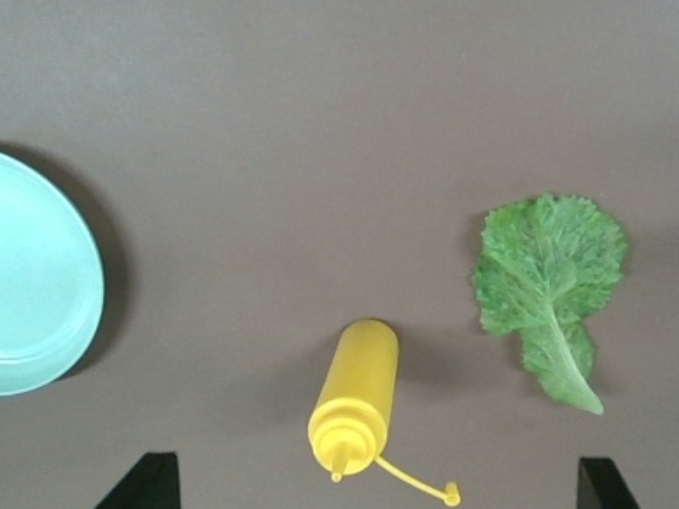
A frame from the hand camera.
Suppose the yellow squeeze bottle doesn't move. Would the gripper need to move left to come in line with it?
Yes.
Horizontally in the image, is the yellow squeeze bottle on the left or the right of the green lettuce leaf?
Left.
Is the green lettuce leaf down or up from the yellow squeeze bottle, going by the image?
Up.
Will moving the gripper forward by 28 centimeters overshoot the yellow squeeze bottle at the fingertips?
Yes.
